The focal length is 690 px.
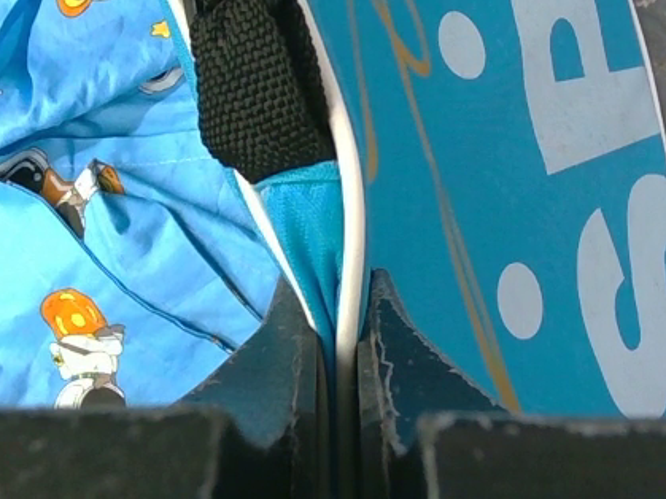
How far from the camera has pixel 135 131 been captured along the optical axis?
1.111ft

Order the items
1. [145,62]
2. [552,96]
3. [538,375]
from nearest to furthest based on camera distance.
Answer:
[538,375], [552,96], [145,62]

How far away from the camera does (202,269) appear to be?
30.9 centimetres

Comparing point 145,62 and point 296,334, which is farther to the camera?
point 145,62

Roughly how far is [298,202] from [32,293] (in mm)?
266

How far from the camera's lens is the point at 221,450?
3.5cm

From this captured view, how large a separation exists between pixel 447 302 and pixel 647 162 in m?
0.15

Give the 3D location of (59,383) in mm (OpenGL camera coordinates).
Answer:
(-136, -66, -350)

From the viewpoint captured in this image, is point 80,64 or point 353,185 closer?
point 353,185

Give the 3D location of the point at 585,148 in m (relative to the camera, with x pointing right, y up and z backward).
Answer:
(0.080, 0.032, -0.212)

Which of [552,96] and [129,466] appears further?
[552,96]

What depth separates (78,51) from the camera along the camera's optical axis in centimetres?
32.3

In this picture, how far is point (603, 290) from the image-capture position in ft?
0.68

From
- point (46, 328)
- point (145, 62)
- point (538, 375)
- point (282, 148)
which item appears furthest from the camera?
point (46, 328)

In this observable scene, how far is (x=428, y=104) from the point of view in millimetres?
153

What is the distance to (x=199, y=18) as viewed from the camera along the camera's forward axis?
0.330 feet

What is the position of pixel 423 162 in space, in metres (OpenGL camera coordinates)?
(0.020, 0.019, -0.147)

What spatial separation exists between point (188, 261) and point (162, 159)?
0.177 feet

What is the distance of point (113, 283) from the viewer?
314 millimetres

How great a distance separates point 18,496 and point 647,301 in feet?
0.77

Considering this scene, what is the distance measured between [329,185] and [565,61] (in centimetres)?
13.7

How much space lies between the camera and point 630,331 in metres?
0.22
